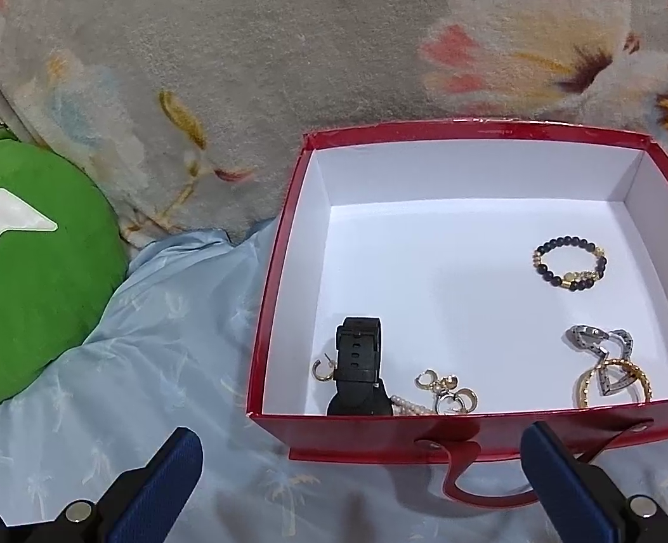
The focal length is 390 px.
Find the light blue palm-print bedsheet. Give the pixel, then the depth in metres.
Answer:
[206,535], 0.208 metres

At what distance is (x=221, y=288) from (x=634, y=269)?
1.258ft

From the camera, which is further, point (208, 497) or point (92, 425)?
point (92, 425)

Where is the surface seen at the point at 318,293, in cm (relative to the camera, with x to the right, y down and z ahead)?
(-1.3, 1.8, 33.0)

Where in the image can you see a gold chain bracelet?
(615, 386)

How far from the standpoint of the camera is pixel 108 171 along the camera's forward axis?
1.277 feet

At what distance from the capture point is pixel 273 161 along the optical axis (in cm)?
36.6

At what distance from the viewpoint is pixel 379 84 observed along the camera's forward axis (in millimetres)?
300

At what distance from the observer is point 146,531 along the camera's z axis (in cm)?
6.8

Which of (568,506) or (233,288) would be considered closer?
(568,506)

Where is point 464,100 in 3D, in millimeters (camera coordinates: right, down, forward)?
(108, -148, 297)

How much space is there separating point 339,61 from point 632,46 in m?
0.250

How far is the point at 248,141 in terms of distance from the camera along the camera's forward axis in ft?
1.144

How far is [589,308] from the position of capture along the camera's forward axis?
269 millimetres

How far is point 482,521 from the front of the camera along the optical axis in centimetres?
19.1

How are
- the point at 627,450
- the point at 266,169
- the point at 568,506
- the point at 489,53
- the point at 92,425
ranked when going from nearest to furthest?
the point at 568,506
the point at 627,450
the point at 489,53
the point at 92,425
the point at 266,169

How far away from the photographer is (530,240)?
0.321 m

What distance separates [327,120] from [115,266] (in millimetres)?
308

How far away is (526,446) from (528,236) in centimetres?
27.1

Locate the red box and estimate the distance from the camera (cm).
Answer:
(485, 437), 18.1 cm
